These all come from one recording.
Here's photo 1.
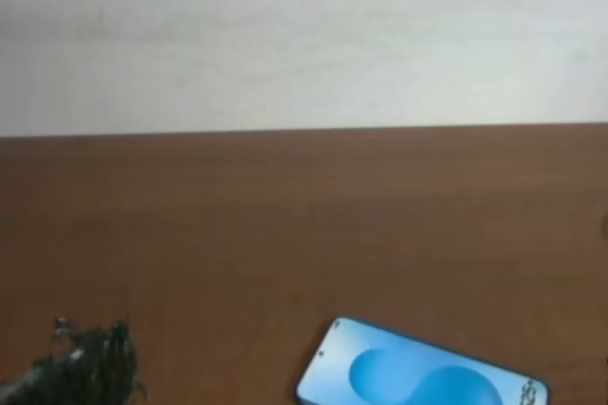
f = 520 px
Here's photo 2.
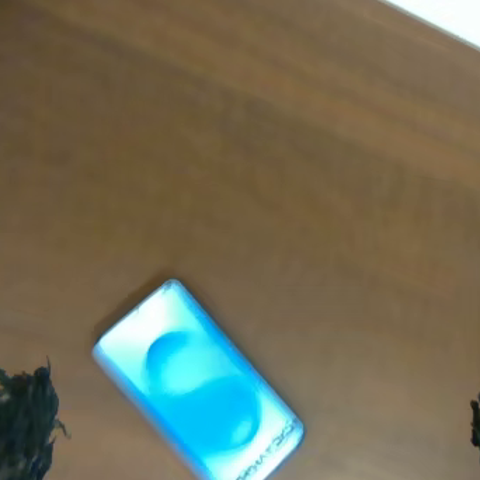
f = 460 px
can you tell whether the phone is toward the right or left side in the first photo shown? Right.
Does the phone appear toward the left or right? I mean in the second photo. Left.
